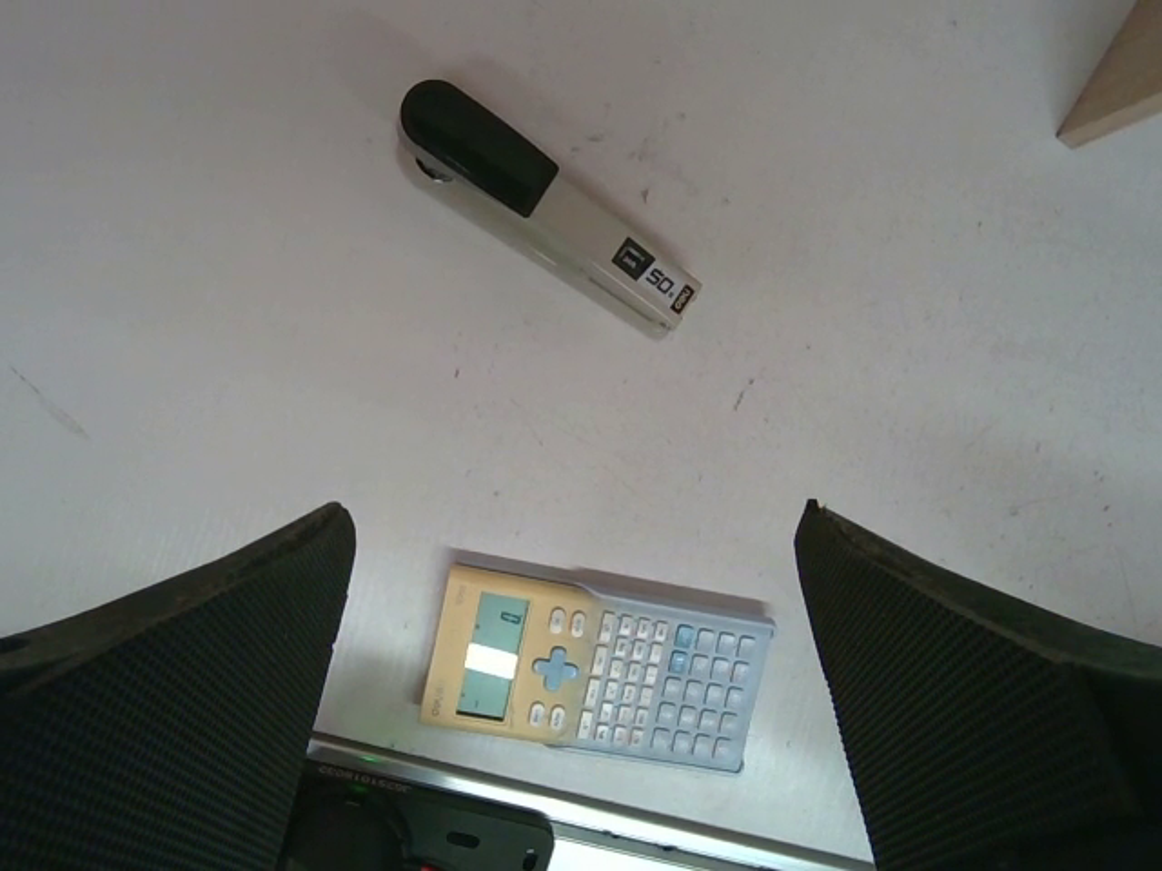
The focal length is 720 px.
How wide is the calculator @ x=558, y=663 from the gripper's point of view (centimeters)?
7.8 centimeters
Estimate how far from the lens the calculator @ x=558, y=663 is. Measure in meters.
0.336 meters
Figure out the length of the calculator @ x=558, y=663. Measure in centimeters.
15.7 centimeters
